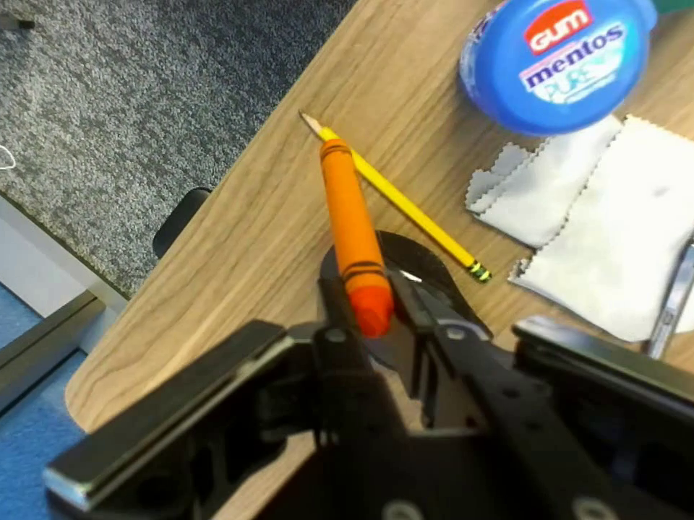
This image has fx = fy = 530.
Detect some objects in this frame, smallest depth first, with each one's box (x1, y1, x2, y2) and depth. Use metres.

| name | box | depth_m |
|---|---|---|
| white cloth | [468, 116, 621, 248] | 0.296 |
| black round object | [320, 231, 491, 369] | 0.307 |
| yellow pencil | [299, 111, 492, 282] | 0.310 |

